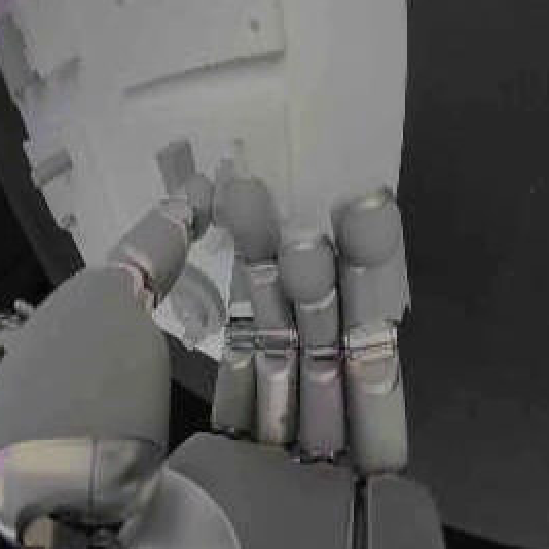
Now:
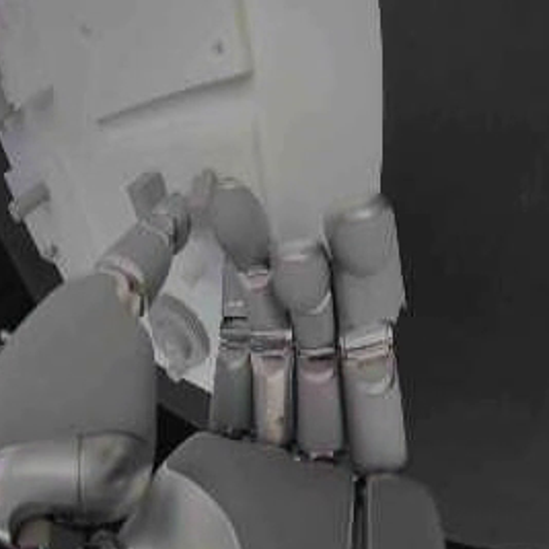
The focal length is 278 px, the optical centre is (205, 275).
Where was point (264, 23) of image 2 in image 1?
[297, 6]
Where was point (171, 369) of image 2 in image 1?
[187, 338]
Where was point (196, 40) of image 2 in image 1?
[231, 17]
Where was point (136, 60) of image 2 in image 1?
[170, 33]
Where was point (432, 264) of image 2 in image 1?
[447, 247]
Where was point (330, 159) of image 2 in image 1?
[355, 139]
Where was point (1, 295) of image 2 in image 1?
[12, 265]
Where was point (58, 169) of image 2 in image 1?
[82, 138]
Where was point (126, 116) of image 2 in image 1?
[155, 87]
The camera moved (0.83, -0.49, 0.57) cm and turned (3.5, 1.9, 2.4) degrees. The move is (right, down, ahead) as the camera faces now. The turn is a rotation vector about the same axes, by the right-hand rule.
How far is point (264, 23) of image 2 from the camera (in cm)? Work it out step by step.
In image 1: (297, 6)
Lens distortion: too large to triangulate
Depth ≈ 9.1 cm
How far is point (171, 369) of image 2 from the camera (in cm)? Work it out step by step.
In image 1: (187, 338)
Lens distortion: too large to triangulate
Depth ≈ 26.0 cm
